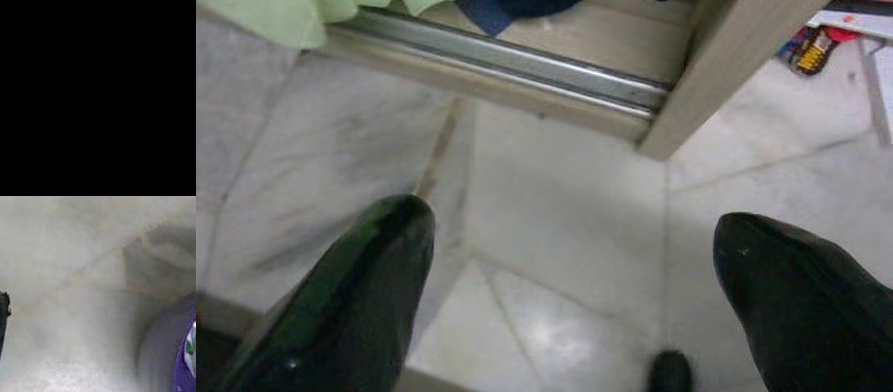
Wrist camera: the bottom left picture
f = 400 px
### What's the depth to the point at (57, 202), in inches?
The depth is 25.0 in.

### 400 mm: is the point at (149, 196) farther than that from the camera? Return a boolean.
true

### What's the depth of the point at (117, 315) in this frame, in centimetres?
I'd estimate 64.3 cm.

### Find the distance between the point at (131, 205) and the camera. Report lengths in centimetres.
It's 65.8 cm away.

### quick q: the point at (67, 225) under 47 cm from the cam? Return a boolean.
false

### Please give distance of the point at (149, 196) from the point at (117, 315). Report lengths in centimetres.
Best guess: 20.7 cm.

